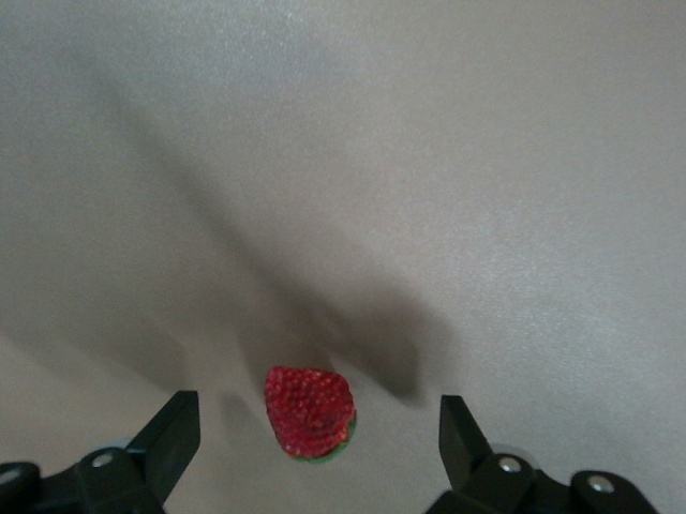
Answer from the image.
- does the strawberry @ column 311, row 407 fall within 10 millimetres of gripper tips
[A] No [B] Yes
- [A] No
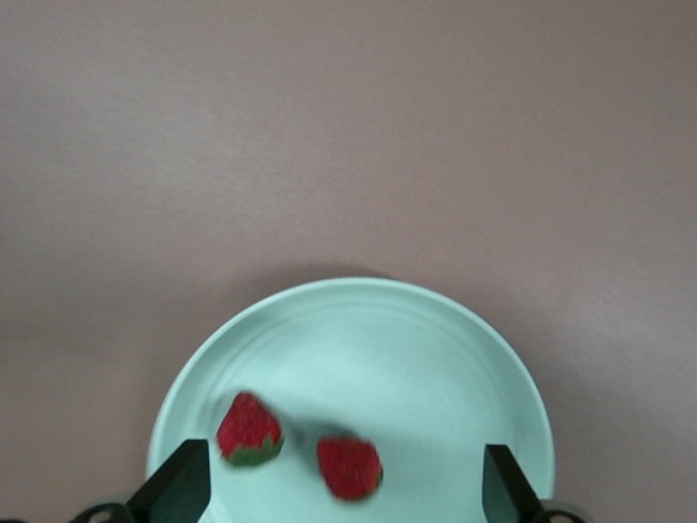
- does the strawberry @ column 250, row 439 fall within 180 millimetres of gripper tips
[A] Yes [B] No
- [A] Yes
